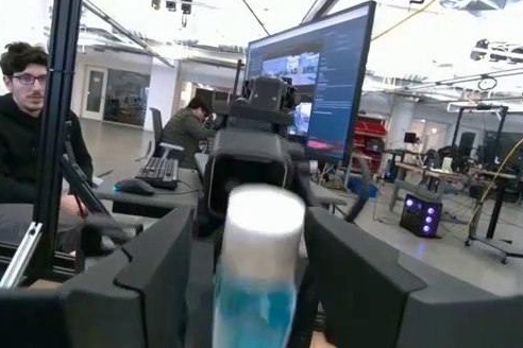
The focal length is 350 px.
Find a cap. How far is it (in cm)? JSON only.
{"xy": [264, 219], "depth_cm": 9.9}
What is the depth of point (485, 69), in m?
4.754
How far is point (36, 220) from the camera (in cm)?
61.9
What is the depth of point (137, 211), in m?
1.014
